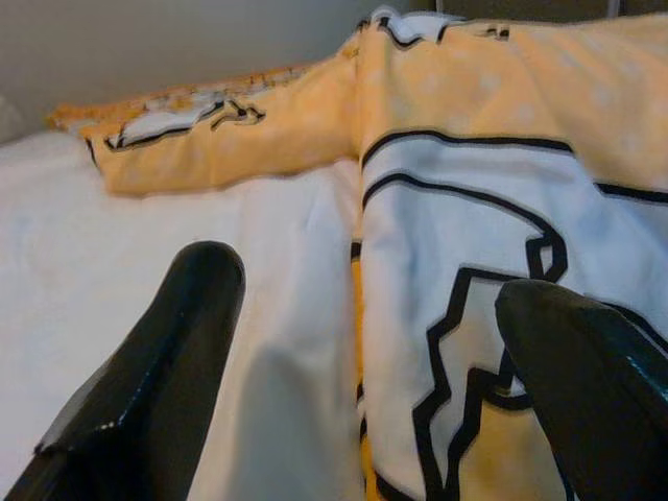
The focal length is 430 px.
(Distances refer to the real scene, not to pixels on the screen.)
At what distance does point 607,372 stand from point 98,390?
0.08 meters

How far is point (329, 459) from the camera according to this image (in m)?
0.12

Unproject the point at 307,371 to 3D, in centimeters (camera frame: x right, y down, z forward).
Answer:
(-1.0, 3.9, 13.8)

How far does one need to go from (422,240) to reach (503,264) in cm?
3.0

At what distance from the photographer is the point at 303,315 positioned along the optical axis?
0.15 metres

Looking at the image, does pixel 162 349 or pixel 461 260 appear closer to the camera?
pixel 162 349

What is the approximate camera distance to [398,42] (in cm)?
24.8

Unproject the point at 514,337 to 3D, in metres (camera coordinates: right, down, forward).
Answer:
(0.041, 0.020, 0.099)

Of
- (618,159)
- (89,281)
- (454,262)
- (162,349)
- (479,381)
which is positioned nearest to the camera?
(162,349)

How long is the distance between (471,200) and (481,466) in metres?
0.10

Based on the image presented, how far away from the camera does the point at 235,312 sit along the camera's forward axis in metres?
0.10

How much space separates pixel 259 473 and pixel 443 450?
0.167 ft

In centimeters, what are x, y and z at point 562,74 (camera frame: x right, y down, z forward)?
(11.1, -8.7, 20.9)

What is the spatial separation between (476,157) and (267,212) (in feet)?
0.36

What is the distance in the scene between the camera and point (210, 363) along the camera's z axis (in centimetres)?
8.2

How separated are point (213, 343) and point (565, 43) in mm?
236

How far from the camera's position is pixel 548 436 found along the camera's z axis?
8.6 centimetres

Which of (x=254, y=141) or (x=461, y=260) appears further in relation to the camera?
(x=254, y=141)

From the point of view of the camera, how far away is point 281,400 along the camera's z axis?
0.433 feet

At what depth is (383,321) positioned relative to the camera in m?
0.14

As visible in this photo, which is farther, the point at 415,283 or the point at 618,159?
the point at 618,159

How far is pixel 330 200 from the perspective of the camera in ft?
0.70

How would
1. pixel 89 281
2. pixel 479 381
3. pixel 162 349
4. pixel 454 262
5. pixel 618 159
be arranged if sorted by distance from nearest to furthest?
pixel 162 349 → pixel 479 381 → pixel 454 262 → pixel 618 159 → pixel 89 281
